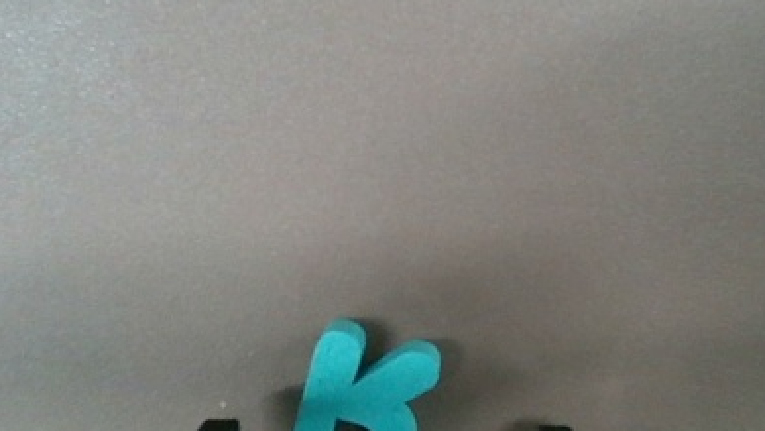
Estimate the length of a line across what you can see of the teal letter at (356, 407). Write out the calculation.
Physical span ≈ 2.4 cm
Opposite edges: (301, 392), (415, 424)
Span in the image = √((415 − 301)² + (424 − 392)²) = 118 px
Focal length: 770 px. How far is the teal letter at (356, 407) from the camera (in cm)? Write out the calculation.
Distance from the camera = focal length × physical span / span in the image = 770 × 2.4 / 118 = 15.7 cm
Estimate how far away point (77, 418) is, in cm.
16.6
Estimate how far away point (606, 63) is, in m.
0.148
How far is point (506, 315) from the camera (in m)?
0.158
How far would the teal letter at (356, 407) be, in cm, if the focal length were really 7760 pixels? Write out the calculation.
Distance from the camera = focal length × physical span / span in the image = 7760 × 2.4 / 118 = 157.8 cm
